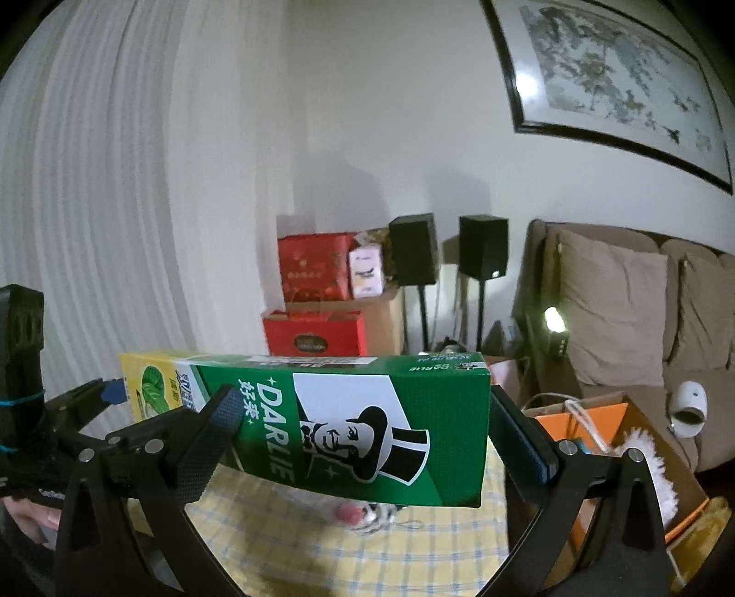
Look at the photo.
[request] How far off is the point at <334, 123> from whoever took this picture?
[a] 44.0 cm [b] 28.1 cm [c] 68.8 cm [d] 107.7 cm
[reply] d
[request] So how far away from us is the point at <327, 521> in this picture?
[a] 30.1 cm [b] 18.5 cm
[reply] a
[request] Find the distance between the point at <259, 142> and the point at <289, 498>.
[a] 143.8 cm [b] 43.5 cm [c] 96.5 cm [d] 64.8 cm
[reply] c
